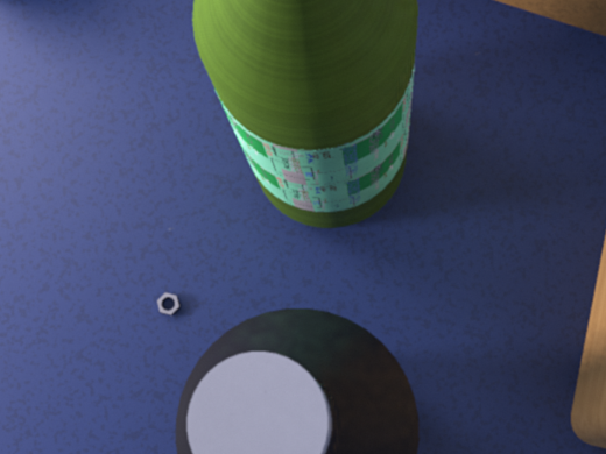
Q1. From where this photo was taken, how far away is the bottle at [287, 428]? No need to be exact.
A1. 24 centimetres.

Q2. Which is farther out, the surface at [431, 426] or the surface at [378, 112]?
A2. The surface at [431, 426].

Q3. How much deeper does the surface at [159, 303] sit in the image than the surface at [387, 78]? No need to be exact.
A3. 18 centimetres.

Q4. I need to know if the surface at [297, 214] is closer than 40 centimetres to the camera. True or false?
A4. False.

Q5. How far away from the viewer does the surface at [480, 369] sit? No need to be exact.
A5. 54 centimetres.

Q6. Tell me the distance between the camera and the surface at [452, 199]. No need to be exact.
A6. 55 centimetres.

